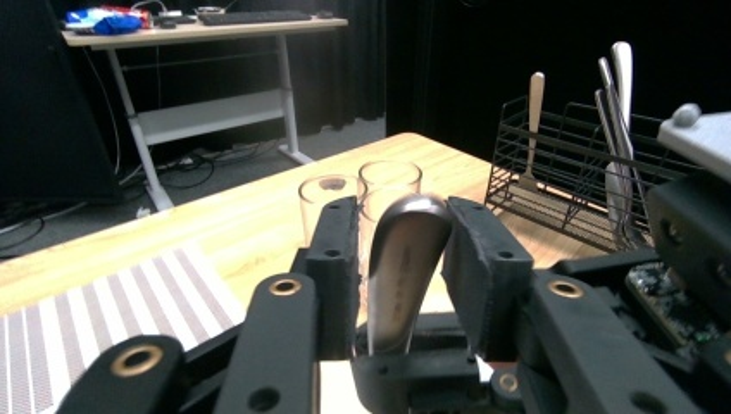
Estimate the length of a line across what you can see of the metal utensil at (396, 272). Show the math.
Real size ≈ 1.4 cm
Edge pixels: (370, 263), (427, 284)
Size in pixels = √((427 - 370)² + (284 - 263)²) = 61 px
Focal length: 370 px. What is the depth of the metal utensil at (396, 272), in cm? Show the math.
Depth = focal length × real size / size in pixels = 370 × 1.4 / 61 = 8.5 cm
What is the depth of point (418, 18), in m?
1.429
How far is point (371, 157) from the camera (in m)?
0.654
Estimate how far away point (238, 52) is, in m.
1.851
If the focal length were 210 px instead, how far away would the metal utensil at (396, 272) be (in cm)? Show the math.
Depth = focal length × real size / size in pixels = 210 × 1.4 / 61 = 4.8 cm
